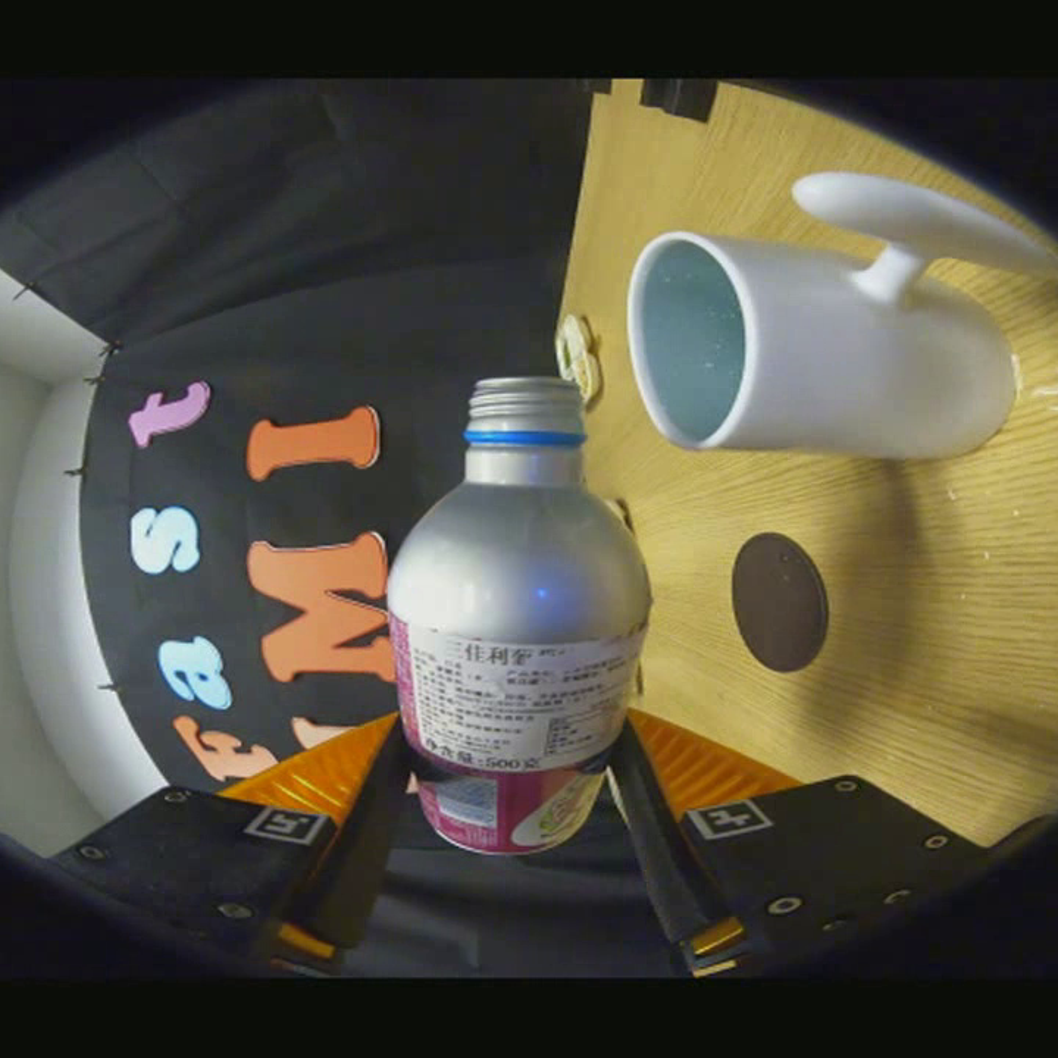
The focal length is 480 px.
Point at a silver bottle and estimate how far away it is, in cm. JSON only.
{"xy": [517, 589], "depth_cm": 9.1}
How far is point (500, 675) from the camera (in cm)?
9.4
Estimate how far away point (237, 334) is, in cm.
81.3
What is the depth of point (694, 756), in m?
0.101
